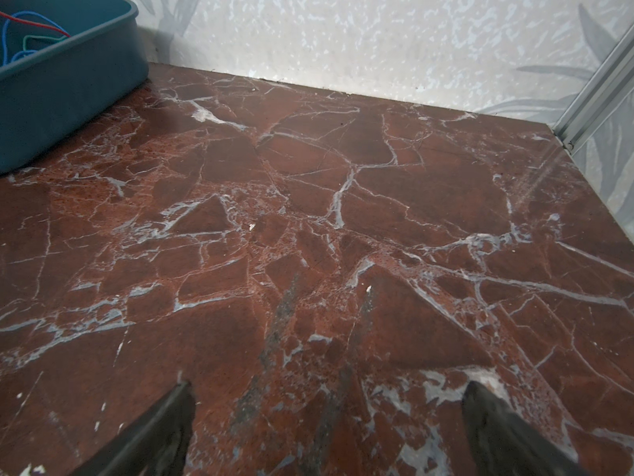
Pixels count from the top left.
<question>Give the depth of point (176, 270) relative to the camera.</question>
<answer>7.5 inches</answer>
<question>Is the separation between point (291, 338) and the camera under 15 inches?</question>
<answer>yes</answer>
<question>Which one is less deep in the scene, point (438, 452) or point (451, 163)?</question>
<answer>point (438, 452)</answer>
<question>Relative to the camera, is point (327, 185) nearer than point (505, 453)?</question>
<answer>no</answer>
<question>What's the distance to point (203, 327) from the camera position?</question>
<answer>6.6 inches</answer>
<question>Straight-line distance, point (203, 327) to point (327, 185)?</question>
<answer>6.0 inches</answer>
